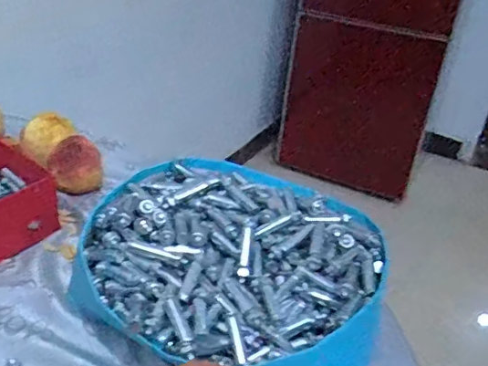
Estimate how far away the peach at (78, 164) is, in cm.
71.3
